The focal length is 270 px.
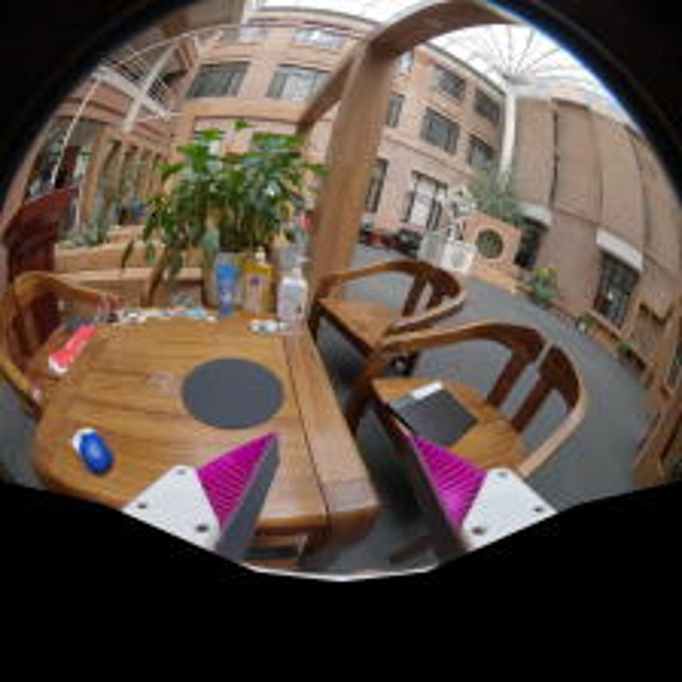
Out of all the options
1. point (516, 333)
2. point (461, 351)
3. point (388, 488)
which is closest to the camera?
point (516, 333)

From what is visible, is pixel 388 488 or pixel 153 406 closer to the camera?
pixel 153 406

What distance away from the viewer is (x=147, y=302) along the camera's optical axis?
89.7 centimetres

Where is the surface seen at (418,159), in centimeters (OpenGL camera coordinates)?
(217.6, 508.8, -600.6)

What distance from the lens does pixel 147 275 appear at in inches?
56.49

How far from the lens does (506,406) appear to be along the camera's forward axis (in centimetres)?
164.6

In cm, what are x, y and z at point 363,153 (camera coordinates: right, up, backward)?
(15.2, 127.1, -148.5)

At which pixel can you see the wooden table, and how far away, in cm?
(168,412), 39.9 cm

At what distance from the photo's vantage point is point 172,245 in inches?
38.56

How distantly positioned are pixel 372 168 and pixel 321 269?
0.826m

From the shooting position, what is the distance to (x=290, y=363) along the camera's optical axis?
62.5 centimetres

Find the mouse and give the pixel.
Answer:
(95, 452)

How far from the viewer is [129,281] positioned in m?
1.332

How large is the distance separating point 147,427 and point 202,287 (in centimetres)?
127.3

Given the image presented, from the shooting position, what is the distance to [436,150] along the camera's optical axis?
5.913 m

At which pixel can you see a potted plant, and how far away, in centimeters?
(229, 199), 98.8 centimeters

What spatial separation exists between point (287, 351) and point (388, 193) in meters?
7.106

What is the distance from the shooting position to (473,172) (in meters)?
6.476

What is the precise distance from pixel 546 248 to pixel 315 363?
8646mm

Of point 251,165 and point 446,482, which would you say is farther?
point 251,165
